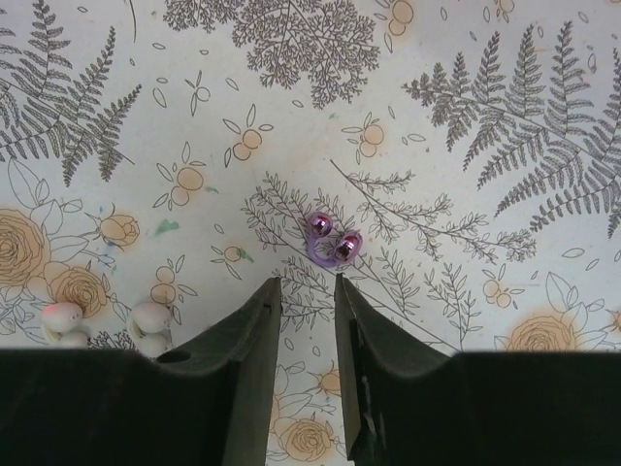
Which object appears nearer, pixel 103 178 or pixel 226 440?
pixel 226 440

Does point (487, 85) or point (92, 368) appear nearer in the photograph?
point (92, 368)

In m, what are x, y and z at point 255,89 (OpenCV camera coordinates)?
(-0.027, -0.072, 0.186)

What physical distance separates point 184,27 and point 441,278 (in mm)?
180

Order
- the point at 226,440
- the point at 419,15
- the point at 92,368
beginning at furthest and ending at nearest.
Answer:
1. the point at 419,15
2. the point at 226,440
3. the point at 92,368

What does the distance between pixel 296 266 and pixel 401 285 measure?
5.7 centimetres

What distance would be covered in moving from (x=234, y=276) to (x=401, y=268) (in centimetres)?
8.8

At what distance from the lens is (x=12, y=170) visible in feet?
0.60

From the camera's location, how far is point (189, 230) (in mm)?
194

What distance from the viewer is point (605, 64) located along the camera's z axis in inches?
7.63

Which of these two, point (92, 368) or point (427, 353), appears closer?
point (92, 368)

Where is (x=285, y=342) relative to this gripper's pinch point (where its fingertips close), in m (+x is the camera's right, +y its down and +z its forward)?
(-0.012, 0.037, 0.056)

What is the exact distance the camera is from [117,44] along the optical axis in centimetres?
17.9

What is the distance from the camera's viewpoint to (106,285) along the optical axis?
19.5 centimetres

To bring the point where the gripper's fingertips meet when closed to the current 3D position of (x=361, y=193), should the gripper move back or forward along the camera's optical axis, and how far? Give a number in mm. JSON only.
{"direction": "forward", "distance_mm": 47}

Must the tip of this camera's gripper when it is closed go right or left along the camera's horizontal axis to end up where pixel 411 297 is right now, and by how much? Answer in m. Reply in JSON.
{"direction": "right", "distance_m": 0.056}

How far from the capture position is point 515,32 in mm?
189

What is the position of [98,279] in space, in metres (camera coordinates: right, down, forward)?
(-0.109, 0.021, 0.194)

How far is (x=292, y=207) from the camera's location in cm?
19.5

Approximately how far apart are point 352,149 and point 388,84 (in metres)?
0.04

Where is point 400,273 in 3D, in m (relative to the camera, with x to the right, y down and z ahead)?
(0.048, 0.019, 0.204)

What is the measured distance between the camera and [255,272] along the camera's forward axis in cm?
19.9

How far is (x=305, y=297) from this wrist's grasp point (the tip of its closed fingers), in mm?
55

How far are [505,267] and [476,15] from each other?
13.0 centimetres

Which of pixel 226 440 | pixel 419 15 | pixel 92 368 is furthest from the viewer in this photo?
pixel 419 15

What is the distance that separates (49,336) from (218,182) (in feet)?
0.38

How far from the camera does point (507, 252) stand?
8.10 inches
